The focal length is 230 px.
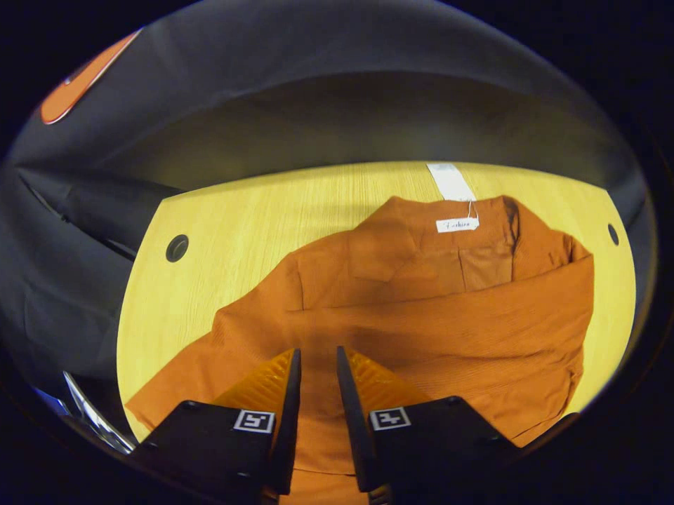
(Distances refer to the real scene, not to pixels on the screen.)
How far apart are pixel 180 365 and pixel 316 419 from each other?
0.678 ft

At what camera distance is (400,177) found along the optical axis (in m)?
0.270

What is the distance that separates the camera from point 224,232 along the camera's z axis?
0.279m

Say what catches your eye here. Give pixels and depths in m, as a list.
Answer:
- paper tag [448,181]: 0.263 m
- white label [456,224]: 0.224 m

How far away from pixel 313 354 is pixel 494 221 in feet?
0.840

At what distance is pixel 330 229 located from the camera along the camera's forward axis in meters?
0.250

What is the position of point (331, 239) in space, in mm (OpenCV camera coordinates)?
(-5, -15, 229)

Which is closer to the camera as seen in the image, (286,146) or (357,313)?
(357,313)

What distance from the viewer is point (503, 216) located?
0.715 feet

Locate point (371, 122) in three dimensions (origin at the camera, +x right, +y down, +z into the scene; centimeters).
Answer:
(4.1, -16.3, 21.0)

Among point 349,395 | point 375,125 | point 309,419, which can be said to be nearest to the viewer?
point 349,395

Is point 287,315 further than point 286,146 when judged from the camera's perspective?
No

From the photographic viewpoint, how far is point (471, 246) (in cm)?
21.1

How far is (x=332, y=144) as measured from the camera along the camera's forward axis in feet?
0.819

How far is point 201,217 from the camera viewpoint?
0.304 meters

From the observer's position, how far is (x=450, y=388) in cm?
14.2

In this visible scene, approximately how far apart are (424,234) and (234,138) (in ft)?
0.811

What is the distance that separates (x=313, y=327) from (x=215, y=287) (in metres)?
0.146
